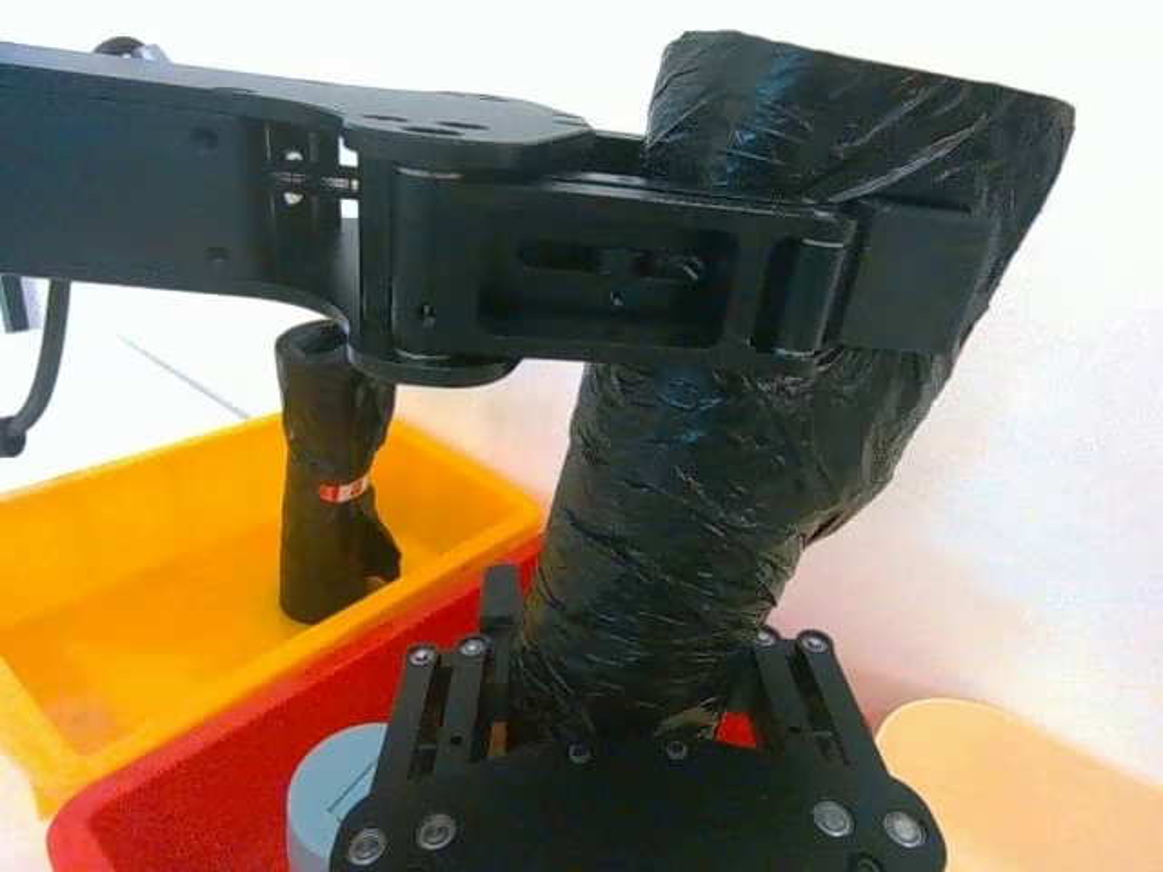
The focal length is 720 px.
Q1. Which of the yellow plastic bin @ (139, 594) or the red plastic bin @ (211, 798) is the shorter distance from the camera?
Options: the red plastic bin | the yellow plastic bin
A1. the red plastic bin

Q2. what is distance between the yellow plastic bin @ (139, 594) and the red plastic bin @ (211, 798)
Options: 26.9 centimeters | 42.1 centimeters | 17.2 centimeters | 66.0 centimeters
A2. 17.2 centimeters

